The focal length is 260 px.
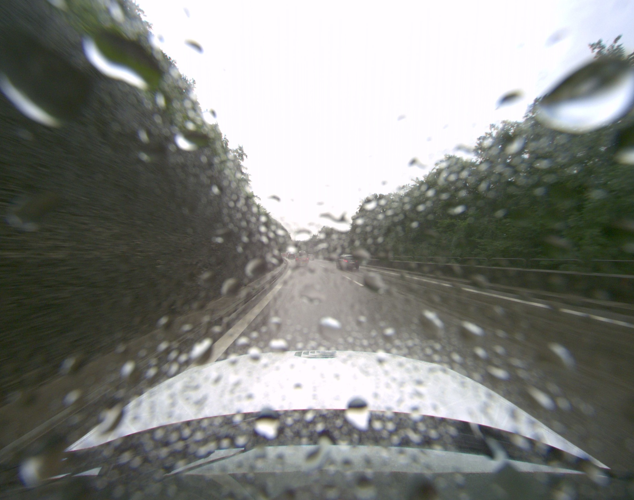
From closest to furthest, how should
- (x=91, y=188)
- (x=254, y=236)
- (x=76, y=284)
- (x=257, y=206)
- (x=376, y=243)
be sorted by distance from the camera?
(x=76, y=284)
(x=91, y=188)
(x=254, y=236)
(x=257, y=206)
(x=376, y=243)

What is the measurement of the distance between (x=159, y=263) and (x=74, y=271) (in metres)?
2.04

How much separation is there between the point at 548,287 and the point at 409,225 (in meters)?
33.3

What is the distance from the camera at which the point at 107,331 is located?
3663mm

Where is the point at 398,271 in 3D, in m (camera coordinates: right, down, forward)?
(6.61, 1.70, 20.90)

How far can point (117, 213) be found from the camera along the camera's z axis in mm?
4599

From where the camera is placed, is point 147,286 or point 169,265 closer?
point 147,286

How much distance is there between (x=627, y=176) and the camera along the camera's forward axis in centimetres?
1077

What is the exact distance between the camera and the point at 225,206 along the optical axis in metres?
11.9

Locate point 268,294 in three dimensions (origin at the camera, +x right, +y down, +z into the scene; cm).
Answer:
(-188, 170, 983)

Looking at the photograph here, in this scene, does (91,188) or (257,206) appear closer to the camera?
(91,188)

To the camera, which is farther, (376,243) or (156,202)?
(376,243)

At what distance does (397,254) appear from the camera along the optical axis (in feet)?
130

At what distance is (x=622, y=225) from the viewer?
11310mm

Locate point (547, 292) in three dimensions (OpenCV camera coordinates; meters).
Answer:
(7.49, 1.38, 8.41)

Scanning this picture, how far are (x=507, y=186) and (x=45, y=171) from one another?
31343 mm

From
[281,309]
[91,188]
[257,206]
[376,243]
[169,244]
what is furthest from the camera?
[376,243]

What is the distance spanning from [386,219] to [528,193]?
3390 cm

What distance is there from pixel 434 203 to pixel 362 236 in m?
21.6

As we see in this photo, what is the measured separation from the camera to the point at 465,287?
36.0ft

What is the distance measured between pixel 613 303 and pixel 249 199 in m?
18.8

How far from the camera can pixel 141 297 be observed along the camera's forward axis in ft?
14.9

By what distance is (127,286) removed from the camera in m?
4.34
